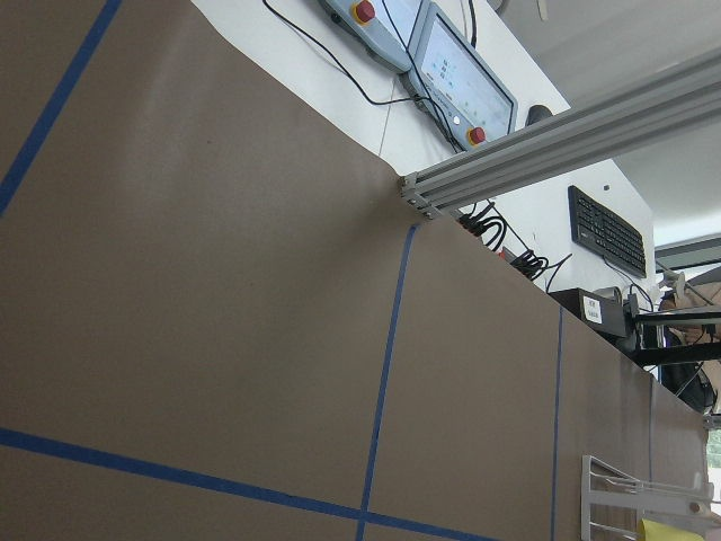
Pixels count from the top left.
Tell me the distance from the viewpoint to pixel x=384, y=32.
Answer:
~32.9 in
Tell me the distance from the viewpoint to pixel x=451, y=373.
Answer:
~26.6 in
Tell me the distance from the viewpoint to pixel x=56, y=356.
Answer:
~14.6 in
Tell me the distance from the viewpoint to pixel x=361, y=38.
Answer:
~32.1 in
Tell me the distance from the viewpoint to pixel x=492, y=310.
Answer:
~30.4 in
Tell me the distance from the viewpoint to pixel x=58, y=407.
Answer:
~14.4 in
